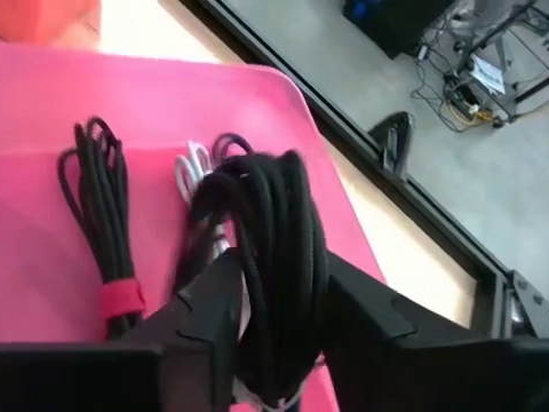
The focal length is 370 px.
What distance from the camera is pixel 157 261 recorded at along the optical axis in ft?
0.667

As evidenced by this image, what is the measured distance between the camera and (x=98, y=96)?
0.579ft

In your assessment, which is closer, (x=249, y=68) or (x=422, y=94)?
(x=249, y=68)

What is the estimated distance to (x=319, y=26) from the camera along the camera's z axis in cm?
207.9

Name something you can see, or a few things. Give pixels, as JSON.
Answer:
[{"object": "white cable", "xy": [189, 169]}, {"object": "purple cable", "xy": [228, 142]}, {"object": "red tie", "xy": [104, 234]}]

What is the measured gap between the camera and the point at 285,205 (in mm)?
87

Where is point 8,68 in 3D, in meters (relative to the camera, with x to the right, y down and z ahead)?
(-0.109, -0.057, 0.143)

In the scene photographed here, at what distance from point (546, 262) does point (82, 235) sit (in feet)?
8.535

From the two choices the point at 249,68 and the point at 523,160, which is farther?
the point at 523,160

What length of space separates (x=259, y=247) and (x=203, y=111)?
15.8 centimetres

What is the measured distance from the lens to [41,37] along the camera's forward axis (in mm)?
207

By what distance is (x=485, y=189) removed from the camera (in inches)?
86.99

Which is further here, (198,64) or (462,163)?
(462,163)

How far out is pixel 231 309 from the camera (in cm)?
7.7

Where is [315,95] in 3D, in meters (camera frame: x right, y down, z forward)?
(0.033, -0.092, 0.314)

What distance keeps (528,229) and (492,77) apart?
1.052 metres

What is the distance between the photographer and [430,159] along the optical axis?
6.720 feet

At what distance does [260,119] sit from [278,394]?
18.6 cm
